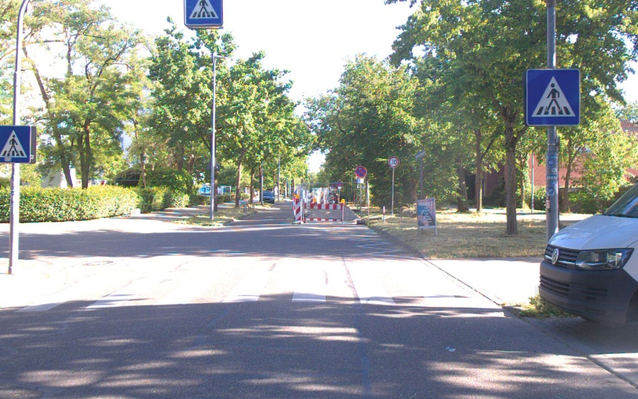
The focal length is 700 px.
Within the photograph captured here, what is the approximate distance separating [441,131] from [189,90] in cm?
1562

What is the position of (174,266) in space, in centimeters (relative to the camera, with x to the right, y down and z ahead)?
(-313, 138, 1529)

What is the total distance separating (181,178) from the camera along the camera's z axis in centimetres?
6078

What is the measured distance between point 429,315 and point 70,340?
13.9ft

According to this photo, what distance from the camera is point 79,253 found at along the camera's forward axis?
19070mm

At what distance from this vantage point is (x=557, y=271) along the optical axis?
25.9 feet

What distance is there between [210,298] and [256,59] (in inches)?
1473

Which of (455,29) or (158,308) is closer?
(158,308)

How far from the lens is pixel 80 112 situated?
146 feet

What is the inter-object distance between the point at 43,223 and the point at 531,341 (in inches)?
1175

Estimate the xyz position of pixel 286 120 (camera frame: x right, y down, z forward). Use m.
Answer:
(-2.67, -6.23, 58.01)

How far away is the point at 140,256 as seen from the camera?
694 inches

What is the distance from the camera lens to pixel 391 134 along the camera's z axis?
4250 centimetres

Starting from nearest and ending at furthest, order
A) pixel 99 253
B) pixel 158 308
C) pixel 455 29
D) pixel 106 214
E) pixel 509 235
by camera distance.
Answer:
pixel 158 308
pixel 455 29
pixel 99 253
pixel 509 235
pixel 106 214

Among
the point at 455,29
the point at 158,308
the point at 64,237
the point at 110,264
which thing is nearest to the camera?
the point at 158,308

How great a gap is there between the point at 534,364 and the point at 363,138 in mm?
37922

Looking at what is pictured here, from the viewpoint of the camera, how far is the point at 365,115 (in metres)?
47.4

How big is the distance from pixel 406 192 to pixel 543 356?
43.7 meters

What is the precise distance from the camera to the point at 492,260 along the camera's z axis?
16.0 m

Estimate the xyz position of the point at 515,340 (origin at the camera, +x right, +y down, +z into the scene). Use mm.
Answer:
(2085, 1430, 7447)

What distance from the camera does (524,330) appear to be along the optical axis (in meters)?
8.02

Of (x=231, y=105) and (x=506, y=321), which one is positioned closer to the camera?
(x=506, y=321)

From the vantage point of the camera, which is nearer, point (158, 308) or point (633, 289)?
point (633, 289)
